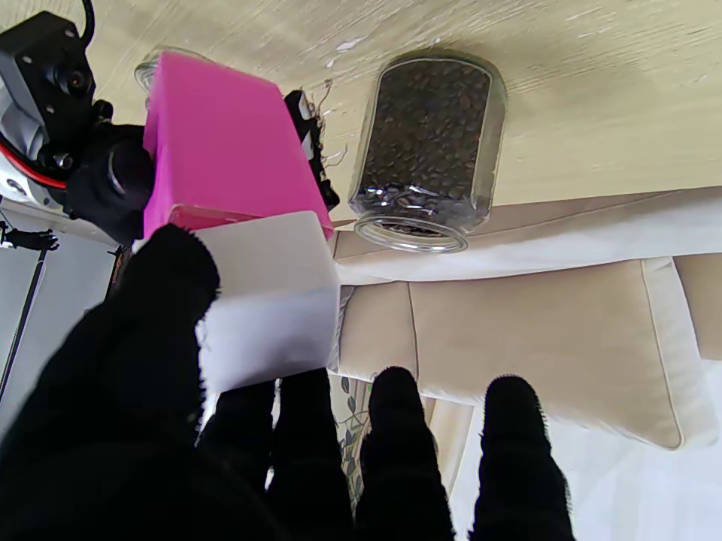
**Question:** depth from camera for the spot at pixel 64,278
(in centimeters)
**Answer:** That's 232 centimeters.

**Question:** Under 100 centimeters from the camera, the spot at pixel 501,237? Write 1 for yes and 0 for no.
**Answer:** 1

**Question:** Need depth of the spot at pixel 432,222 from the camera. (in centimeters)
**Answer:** The camera is 32 centimeters from the spot at pixel 432,222.

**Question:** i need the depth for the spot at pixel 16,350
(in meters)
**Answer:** About 2.14 meters from the camera.

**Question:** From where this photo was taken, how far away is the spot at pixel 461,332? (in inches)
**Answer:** It's 28 inches away.

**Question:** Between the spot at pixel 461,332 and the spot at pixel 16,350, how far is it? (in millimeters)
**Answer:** My estimate is 2589 millimeters.

